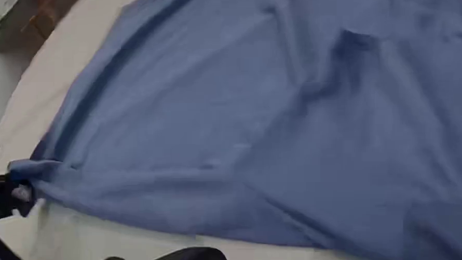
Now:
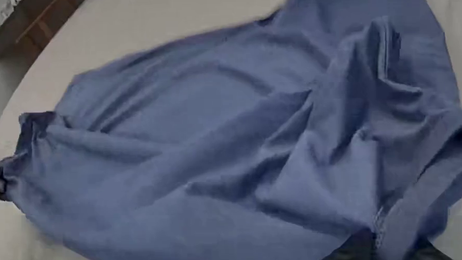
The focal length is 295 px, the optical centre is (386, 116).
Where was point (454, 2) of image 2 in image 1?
out of view
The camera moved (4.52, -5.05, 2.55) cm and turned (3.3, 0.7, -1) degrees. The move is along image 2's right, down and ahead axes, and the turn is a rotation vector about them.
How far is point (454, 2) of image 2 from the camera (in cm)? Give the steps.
Match in image 1: out of view, so can't triangulate
Estimated depth: about 34.3 cm
